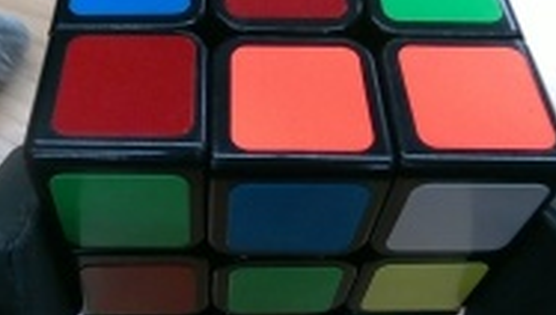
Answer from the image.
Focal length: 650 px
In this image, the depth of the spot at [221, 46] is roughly 2.9 inches.
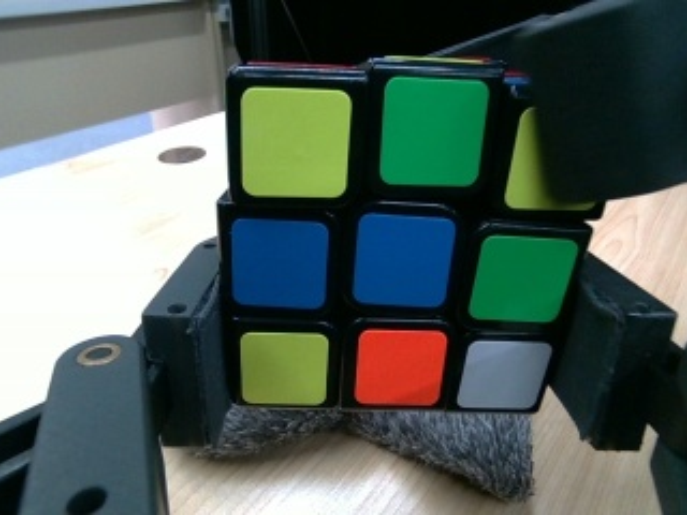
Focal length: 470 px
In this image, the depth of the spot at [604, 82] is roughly 2.7 inches.
